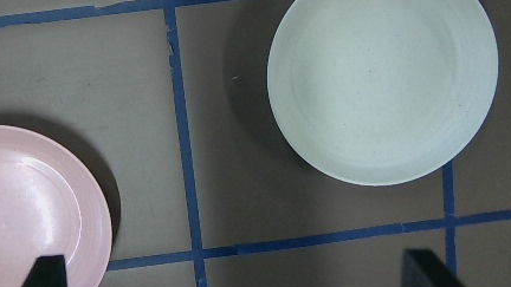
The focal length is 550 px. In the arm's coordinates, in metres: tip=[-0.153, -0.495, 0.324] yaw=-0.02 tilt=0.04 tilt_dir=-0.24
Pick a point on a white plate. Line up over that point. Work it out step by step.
White plate: pixel (382, 57)
Going straight down, the gripper lands at: (190, 86)
Error right in the image ≈ 0.173 m
Error up in the image ≈ 0.022 m
Image right, in the arm's axes = (cos(yaw), sin(yaw)) = (cos(-0.02), sin(-0.02)) = (1.000, -0.020)
Image up, in the arm's axes = (-sin(yaw), cos(yaw)) = (0.020, 1.000)
Move = error right * image right + error up * image up = 0.173 * (1.000, -0.020) + 0.022 * (0.020, 1.000) = (0.173, 0.019) m
Target = tip + move = (-0.153, -0.495) + (0.173, 0.019) = (0.020, -0.476) m
Length of the move = sqrt(0.173^2 + 0.019^2) = 0.174 m
Lined up before the move (within 0.02 m)? 0.174 >= 0.02, so no
